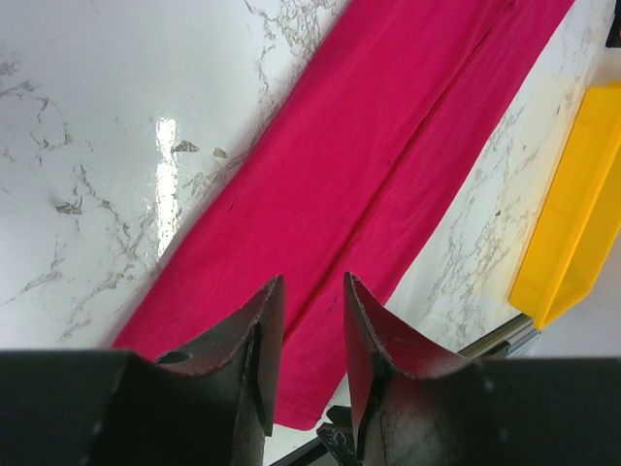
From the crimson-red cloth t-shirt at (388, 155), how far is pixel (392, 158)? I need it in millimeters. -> Roughly 10 millimeters.
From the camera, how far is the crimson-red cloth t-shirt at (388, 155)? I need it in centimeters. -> 29.5 centimeters from the camera.
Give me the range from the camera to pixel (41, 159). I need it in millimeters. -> 164 millimeters from the camera.
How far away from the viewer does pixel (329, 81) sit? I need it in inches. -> Roughly 9.2 inches.
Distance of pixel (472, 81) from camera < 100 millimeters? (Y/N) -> N.
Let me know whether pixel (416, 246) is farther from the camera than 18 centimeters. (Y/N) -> Y.
